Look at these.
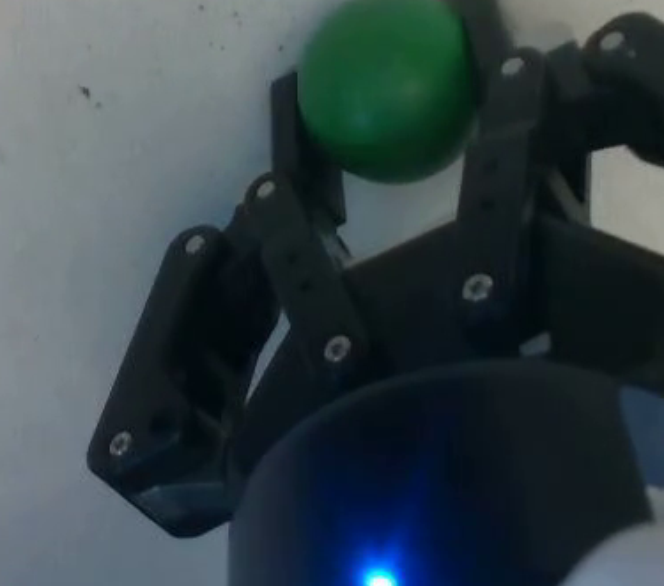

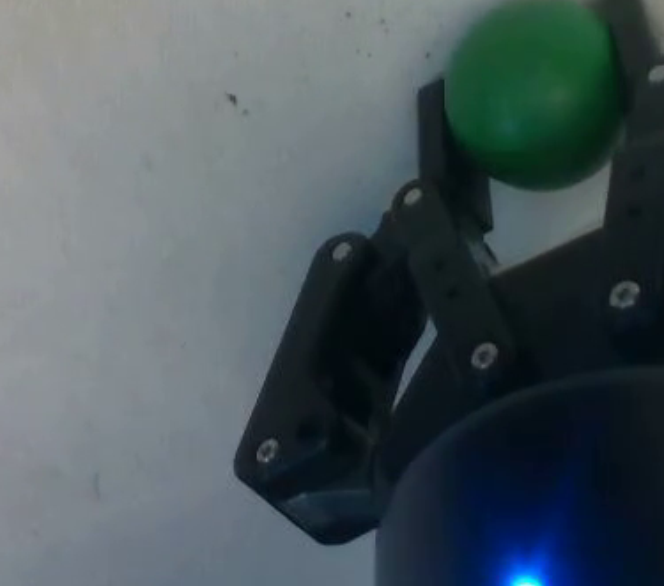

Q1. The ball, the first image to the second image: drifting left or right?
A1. right

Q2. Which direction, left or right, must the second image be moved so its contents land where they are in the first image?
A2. left

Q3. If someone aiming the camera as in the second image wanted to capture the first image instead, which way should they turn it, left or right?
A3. right

